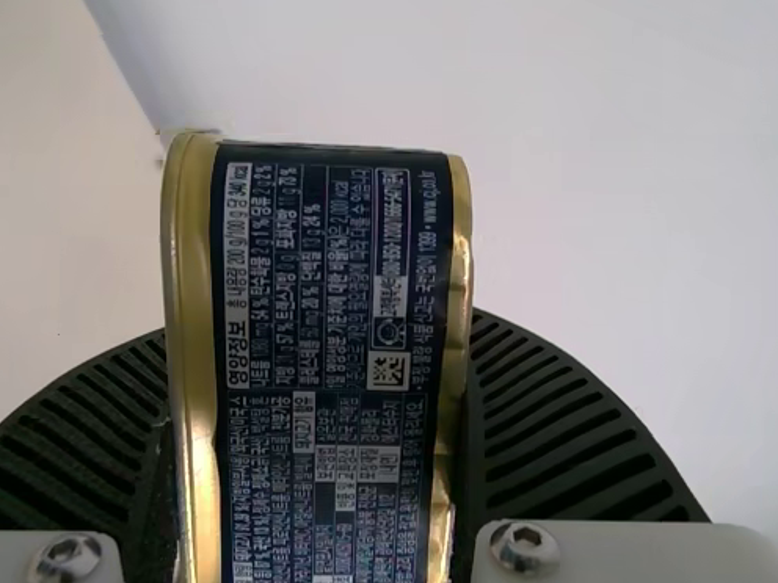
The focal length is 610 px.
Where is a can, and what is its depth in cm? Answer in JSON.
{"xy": [317, 262], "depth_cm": 9.4}
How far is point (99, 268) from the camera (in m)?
0.627
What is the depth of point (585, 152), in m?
0.562
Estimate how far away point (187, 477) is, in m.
0.100
